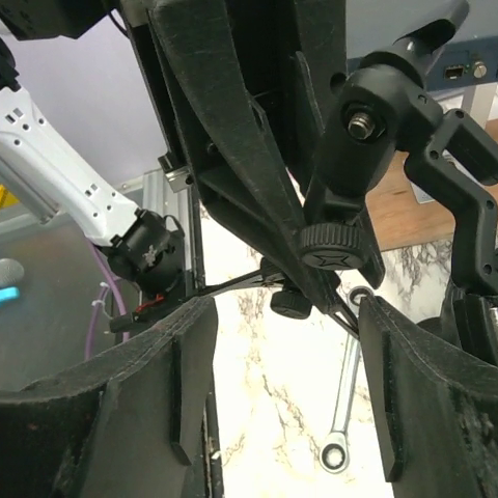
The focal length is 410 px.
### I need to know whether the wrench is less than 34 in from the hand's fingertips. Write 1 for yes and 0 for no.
1

